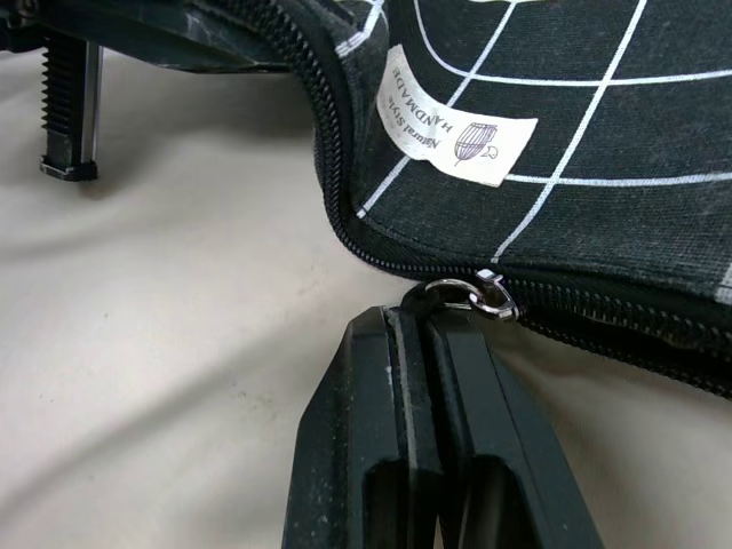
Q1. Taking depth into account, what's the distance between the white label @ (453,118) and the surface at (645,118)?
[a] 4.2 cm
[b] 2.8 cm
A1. a

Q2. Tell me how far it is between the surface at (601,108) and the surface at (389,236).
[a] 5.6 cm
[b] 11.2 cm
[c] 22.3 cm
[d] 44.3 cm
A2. a

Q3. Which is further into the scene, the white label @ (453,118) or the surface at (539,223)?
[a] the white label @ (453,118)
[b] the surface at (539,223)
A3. a

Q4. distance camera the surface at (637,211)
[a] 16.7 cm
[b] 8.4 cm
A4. b

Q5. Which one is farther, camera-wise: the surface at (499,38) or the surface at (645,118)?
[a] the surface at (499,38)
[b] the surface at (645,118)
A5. a

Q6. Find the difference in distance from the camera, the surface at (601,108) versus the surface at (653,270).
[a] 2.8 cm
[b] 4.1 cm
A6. a

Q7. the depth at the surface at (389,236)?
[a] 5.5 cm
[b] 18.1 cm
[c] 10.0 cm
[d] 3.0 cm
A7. c

